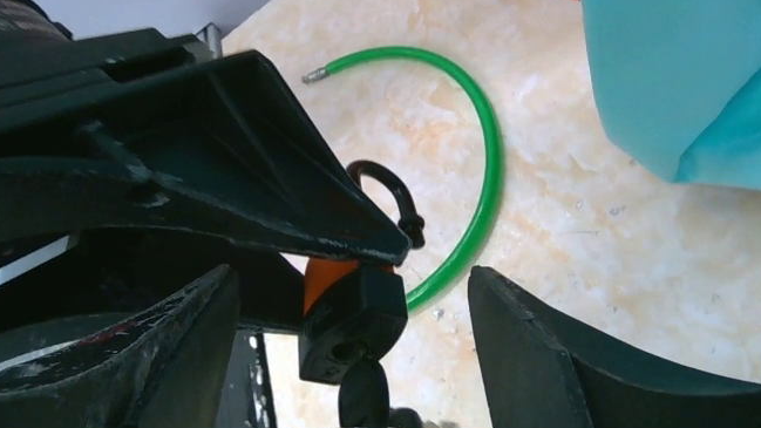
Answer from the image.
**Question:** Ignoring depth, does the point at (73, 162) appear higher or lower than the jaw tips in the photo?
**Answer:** Higher.

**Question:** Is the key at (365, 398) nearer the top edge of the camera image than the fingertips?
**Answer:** No.

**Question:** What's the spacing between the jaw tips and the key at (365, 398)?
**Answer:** 0.034 meters.

